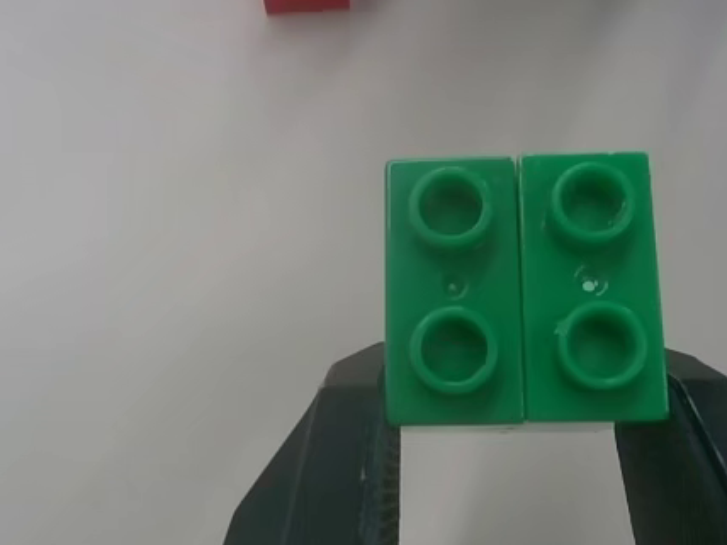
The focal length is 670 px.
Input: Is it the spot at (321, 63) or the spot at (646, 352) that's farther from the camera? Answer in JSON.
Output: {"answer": "spot at (321, 63)"}
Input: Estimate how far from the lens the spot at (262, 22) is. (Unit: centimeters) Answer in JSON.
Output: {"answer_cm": 23.6}
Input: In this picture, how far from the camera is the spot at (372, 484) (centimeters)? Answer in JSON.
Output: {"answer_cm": 6.7}
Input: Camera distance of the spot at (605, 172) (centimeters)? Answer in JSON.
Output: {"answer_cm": 7.8}
